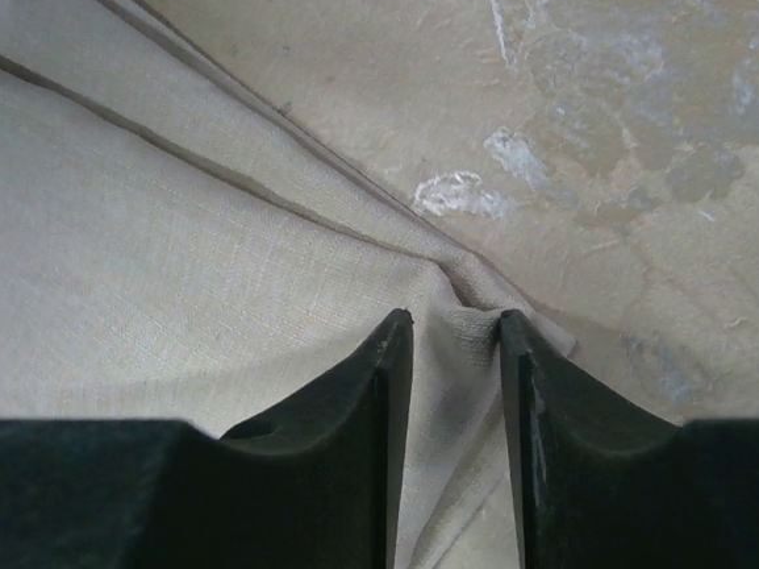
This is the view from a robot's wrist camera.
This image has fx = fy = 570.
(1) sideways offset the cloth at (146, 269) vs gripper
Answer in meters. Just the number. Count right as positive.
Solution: -0.103
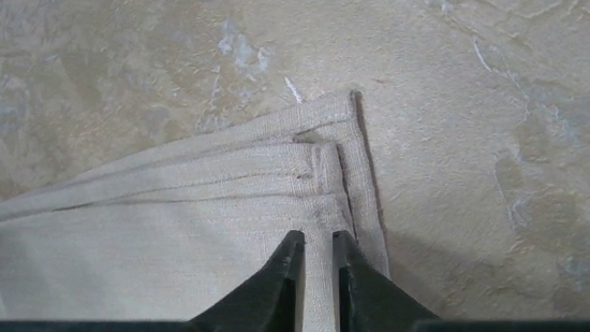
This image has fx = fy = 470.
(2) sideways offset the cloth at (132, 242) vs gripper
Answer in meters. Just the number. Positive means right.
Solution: -0.087
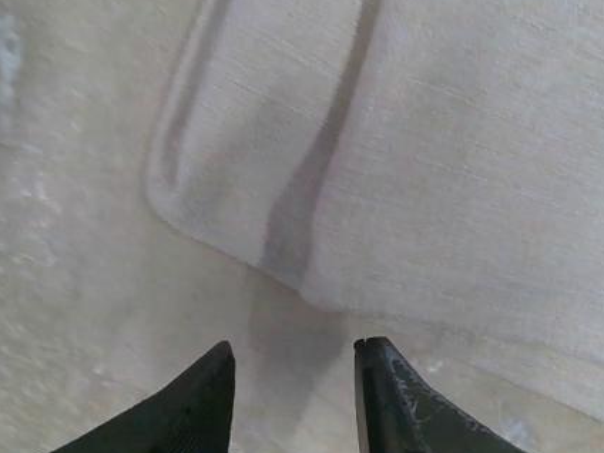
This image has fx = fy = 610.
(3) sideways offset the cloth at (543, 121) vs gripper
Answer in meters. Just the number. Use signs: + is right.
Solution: +0.059
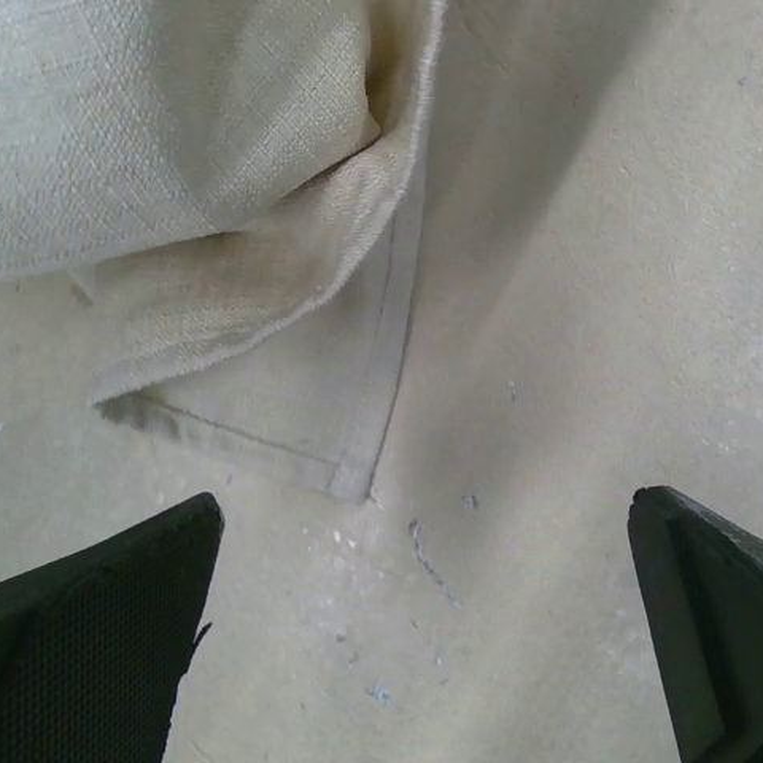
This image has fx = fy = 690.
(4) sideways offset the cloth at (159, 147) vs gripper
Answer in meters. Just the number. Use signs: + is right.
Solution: -0.053
